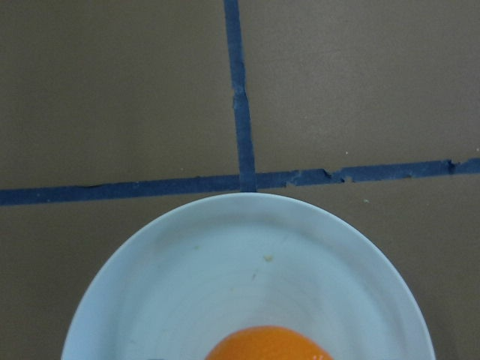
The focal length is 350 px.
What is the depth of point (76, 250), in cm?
20.6
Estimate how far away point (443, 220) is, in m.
0.21
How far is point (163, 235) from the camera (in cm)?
19.4
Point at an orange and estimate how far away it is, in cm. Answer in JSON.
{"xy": [301, 348], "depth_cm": 18.5}
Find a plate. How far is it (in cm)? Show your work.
Location: (226, 264)
Endpoints: (96, 276), (400, 276)
Apparent size = 400 - 96 = 304 px
Physical size ≈ 16.2 cm
Depth = focal length · physical size / apparent size = 350 · 16.2 / 304 = 18.7 cm
